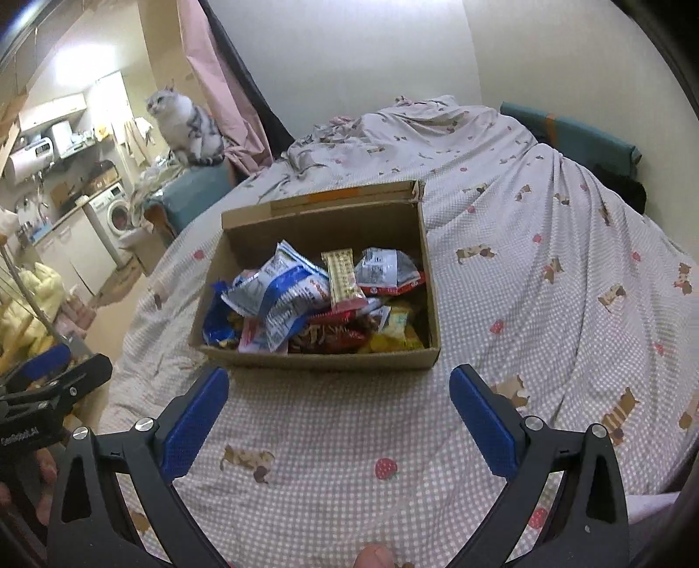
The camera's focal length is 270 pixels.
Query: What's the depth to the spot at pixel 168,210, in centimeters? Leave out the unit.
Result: 51.7
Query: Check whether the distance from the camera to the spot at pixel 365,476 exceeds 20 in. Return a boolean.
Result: false
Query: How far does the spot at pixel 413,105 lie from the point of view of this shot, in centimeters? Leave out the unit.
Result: 116.3
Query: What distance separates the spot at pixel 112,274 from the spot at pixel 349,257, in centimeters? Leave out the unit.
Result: 288.3
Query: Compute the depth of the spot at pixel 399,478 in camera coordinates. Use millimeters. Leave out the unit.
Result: 204
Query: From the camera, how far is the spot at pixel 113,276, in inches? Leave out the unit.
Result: 78.8
